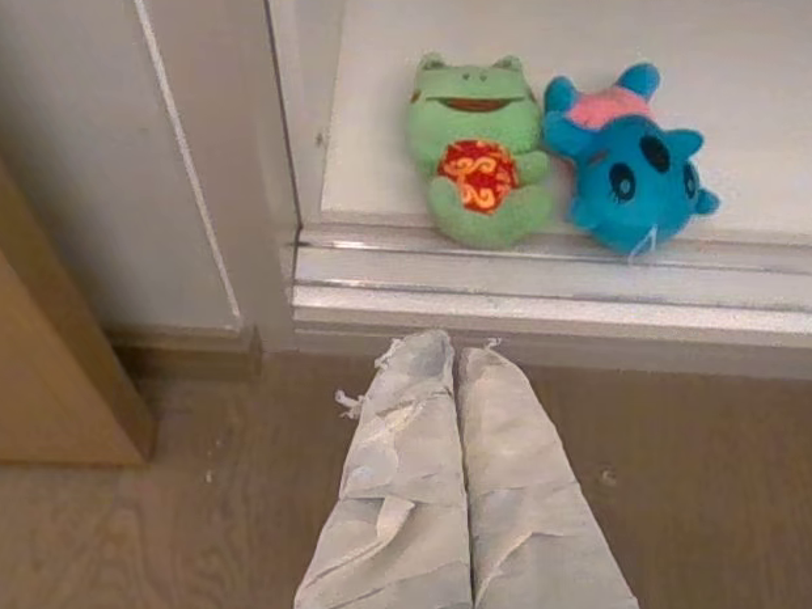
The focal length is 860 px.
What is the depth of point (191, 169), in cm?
57.1
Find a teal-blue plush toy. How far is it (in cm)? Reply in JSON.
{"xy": [641, 197], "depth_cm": 69.6}
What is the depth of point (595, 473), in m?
0.764
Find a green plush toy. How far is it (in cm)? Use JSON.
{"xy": [483, 161], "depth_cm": 72.7}
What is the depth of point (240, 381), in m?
0.813
